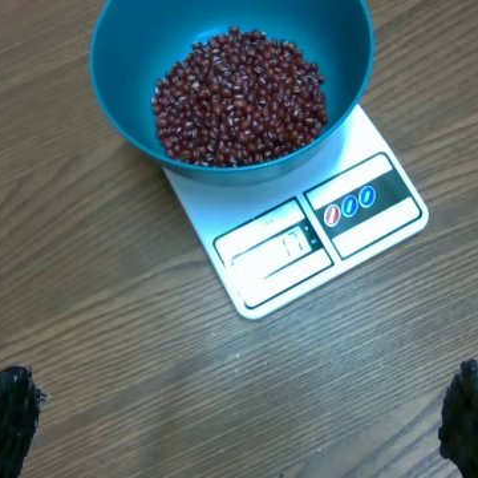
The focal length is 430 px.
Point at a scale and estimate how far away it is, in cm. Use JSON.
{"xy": [288, 230], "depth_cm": 30.4}
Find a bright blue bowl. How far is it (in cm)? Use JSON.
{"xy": [149, 31], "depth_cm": 29.9}
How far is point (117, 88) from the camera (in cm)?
27.3
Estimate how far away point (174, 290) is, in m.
0.316
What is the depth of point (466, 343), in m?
0.291
